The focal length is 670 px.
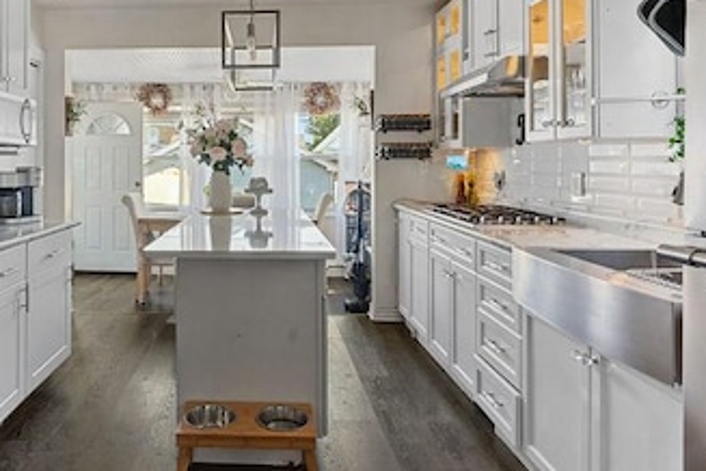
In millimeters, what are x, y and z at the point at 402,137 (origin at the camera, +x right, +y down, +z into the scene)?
(367, -788, 5353)

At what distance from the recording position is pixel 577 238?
309cm

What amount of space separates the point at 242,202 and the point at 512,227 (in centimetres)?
194

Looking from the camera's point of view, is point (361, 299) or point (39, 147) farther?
point (361, 299)

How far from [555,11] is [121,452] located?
2.80 metres

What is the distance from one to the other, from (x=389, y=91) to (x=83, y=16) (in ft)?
8.38

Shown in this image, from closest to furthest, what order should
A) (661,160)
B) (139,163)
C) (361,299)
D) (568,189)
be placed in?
(661,160) < (568,189) < (361,299) < (139,163)

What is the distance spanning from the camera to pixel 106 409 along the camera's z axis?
3420mm

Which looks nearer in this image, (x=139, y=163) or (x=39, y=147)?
(x=39, y=147)

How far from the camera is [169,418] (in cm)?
336

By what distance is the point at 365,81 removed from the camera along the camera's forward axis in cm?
757

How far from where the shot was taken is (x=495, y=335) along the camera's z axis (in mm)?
3260

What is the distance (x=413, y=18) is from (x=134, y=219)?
9.92 ft

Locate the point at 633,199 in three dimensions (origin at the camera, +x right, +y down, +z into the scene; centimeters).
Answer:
(123, -18, 326)

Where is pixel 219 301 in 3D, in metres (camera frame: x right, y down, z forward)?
(-0.59, 0.28, 2.88)

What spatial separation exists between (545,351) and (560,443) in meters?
0.32

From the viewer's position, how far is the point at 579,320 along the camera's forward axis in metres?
2.26

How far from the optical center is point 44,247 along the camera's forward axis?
343cm

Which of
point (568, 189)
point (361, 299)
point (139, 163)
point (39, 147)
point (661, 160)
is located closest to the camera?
point (661, 160)

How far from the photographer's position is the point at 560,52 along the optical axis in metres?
3.17

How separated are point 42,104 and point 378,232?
2.87m

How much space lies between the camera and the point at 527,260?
2654mm
